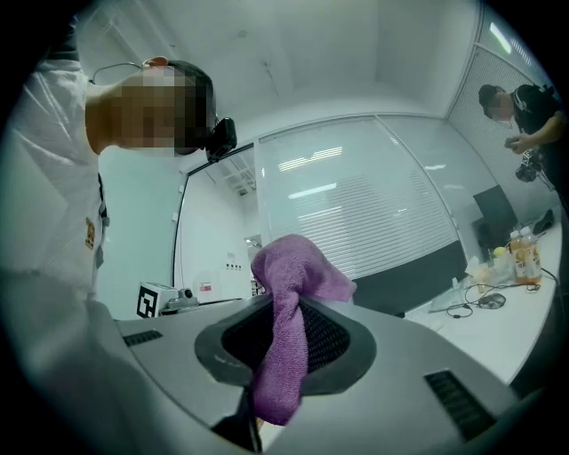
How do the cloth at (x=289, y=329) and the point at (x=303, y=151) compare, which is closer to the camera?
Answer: The cloth at (x=289, y=329)
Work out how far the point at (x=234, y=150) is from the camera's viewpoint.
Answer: 121.2 centimeters
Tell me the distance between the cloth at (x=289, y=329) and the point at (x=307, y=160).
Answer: 109.3 centimeters
